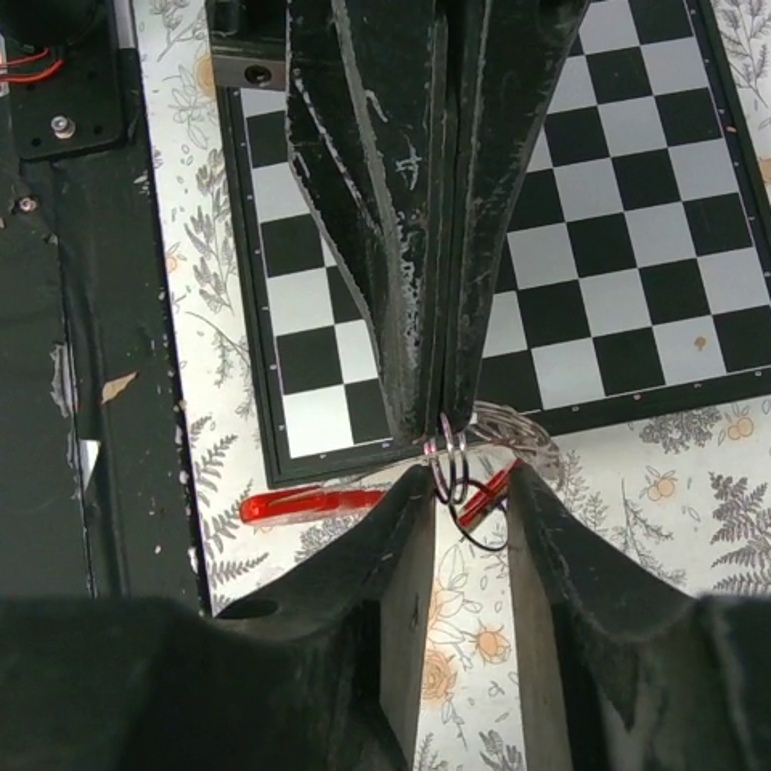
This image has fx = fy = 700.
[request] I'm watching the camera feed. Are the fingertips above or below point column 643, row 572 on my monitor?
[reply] above
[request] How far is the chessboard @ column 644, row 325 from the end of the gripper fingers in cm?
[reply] 27.5 cm
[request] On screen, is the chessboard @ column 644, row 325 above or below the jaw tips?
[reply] above
